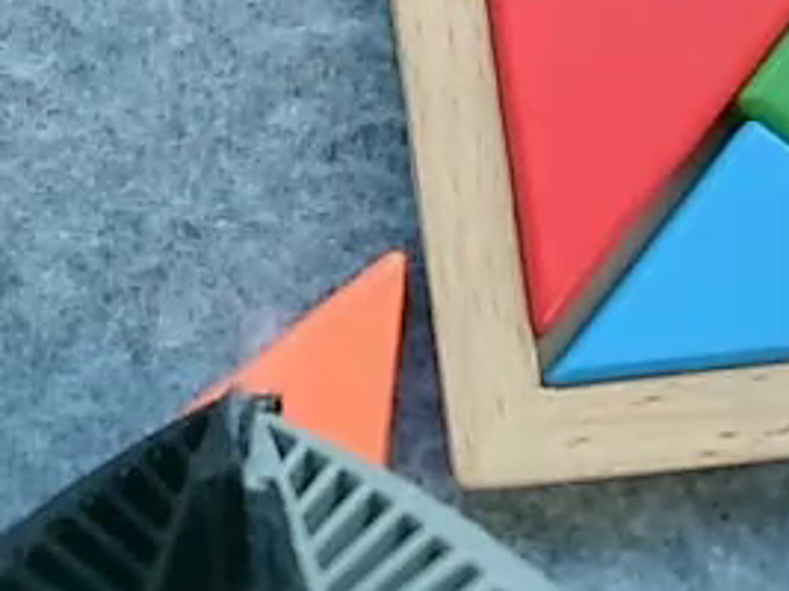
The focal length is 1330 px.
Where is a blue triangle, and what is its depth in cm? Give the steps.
Pixel: (769, 267)
Opposite edges: (763, 129), (788, 358)
Span in pixels = √((788 - 763)² + (358 - 129)²) = 230 px
Real span ≈ 2.3 cm
Distance from the camera = focal length · real span / span in pixels = 1330 · 2.3 / 230 = 13.3 cm
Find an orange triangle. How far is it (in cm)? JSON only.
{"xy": [329, 370], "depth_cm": 13.3}
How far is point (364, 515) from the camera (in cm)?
10.7
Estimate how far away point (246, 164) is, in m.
0.147
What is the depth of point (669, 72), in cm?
13.6
